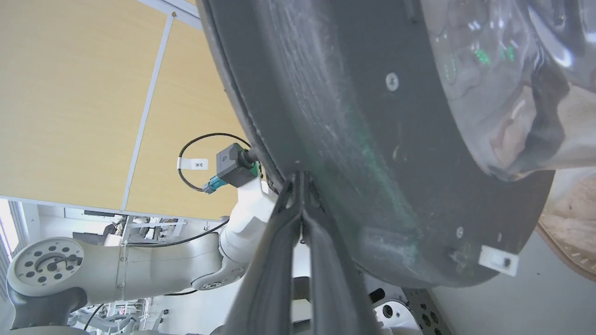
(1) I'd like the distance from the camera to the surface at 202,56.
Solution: 33.8 inches
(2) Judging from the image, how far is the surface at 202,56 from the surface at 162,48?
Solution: 5.4 inches
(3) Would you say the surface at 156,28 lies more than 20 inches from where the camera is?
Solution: yes
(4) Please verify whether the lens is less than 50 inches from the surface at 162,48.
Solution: yes
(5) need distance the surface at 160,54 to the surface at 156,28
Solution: 3.7 inches
